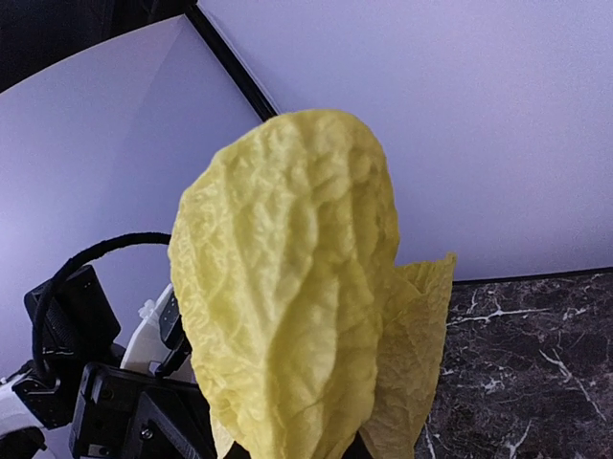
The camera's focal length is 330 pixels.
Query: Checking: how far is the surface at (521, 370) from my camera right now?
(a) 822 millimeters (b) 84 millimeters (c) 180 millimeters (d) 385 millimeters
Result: (d)
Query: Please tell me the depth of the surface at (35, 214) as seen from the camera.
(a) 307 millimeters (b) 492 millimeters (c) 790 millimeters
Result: (b)
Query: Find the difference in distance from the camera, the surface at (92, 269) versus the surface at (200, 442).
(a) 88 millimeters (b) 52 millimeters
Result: (a)
